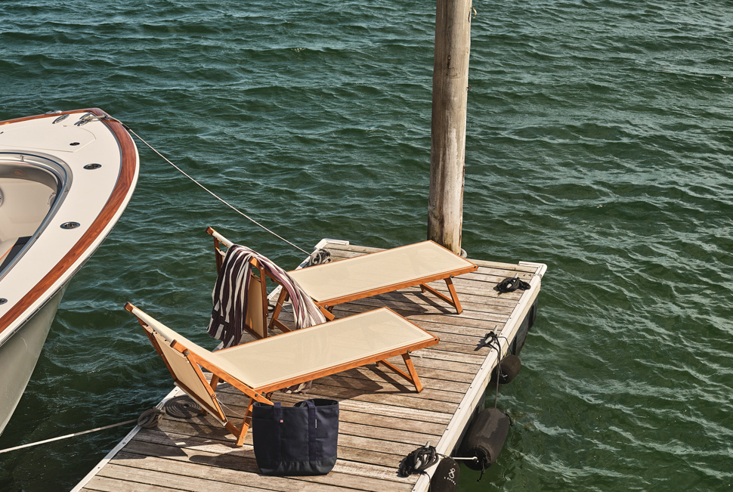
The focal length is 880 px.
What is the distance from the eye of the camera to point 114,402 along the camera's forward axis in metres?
9.09

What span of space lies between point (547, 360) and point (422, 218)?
144 inches

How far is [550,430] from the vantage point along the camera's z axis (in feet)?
28.4

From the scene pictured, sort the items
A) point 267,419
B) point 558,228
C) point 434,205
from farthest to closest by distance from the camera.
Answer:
point 558,228 → point 434,205 → point 267,419

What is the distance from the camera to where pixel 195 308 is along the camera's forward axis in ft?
34.9

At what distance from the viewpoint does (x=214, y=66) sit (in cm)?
1767

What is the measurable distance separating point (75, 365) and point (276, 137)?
6401mm

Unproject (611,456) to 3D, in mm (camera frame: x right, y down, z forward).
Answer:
(2324, 1998, 8291)

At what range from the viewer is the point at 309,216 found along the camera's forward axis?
1267cm

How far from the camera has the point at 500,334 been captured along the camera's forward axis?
27.8 feet

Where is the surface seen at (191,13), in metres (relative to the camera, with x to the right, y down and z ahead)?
(-3.99, -5.31, 20.38)

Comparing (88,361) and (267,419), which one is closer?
(267,419)

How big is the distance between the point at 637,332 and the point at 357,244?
3.87 metres

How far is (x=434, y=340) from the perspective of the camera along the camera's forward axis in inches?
299

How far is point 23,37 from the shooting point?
19.0m

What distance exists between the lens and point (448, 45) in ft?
27.9

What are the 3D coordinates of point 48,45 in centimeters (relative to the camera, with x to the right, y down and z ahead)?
(-664, -419, 1872)

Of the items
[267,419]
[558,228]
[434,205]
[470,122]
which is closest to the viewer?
[267,419]

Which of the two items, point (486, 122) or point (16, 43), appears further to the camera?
point (16, 43)

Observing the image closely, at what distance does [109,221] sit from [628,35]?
48.4ft

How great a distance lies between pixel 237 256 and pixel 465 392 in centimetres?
227

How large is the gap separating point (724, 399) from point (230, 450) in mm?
5198
